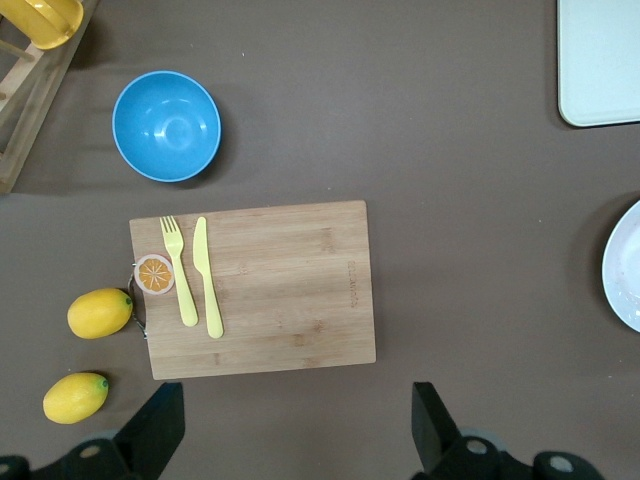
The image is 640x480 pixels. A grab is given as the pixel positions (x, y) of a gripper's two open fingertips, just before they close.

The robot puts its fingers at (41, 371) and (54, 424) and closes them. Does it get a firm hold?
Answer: No

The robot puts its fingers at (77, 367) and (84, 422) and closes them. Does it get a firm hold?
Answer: Yes

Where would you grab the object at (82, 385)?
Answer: [[57, 372], [101, 416]]

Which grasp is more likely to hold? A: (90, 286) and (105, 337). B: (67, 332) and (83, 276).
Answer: A

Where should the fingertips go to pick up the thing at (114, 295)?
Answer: [[87, 284], [121, 336]]

